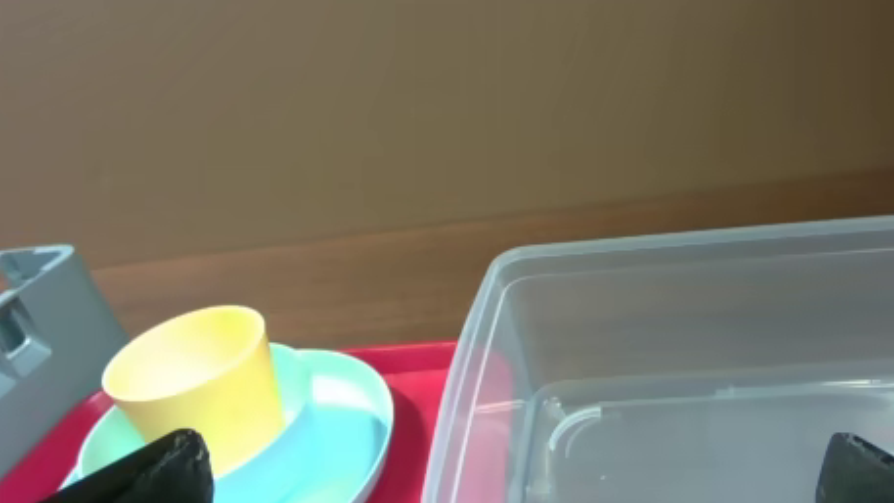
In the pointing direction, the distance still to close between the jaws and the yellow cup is 7.1 inches.
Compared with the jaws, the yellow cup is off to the left.
